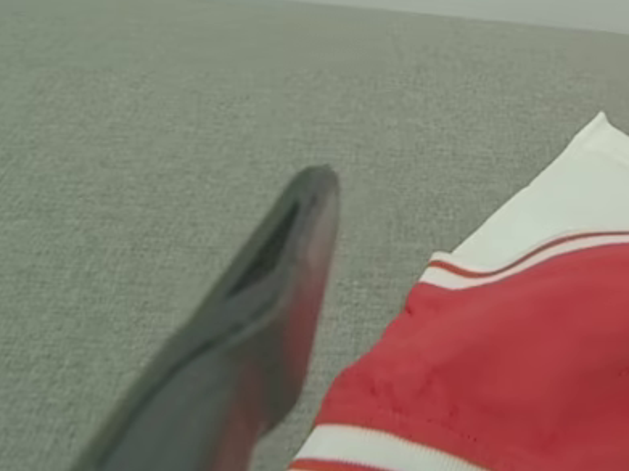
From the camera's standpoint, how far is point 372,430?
207 mm

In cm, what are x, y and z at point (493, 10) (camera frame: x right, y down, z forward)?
(15.0, -19.2, 63.6)

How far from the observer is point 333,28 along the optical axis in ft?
1.42

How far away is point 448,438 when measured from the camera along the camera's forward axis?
20.0cm

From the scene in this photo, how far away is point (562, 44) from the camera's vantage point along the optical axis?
43.0 cm

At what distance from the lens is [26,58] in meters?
0.40

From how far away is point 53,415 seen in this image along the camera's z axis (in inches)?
9.32

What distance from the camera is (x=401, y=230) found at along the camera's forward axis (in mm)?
284

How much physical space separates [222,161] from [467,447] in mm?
166

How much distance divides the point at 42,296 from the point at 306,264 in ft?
0.63

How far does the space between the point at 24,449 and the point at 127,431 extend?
0.17 meters

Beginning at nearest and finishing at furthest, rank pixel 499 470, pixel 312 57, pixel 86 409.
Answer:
1. pixel 499 470
2. pixel 86 409
3. pixel 312 57

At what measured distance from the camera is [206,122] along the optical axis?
34.6 cm

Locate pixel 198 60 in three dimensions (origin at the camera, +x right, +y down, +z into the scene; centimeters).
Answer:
(-5.5, -8.7, 39.6)

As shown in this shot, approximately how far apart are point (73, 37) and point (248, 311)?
1.203ft

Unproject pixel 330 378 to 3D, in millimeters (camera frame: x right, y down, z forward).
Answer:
(6, 42, 239)

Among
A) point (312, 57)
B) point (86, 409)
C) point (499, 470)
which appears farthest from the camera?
point (312, 57)

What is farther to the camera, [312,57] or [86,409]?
[312,57]

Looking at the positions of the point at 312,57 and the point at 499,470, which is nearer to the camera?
the point at 499,470

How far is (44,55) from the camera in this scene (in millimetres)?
403

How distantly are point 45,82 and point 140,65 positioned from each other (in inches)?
1.65
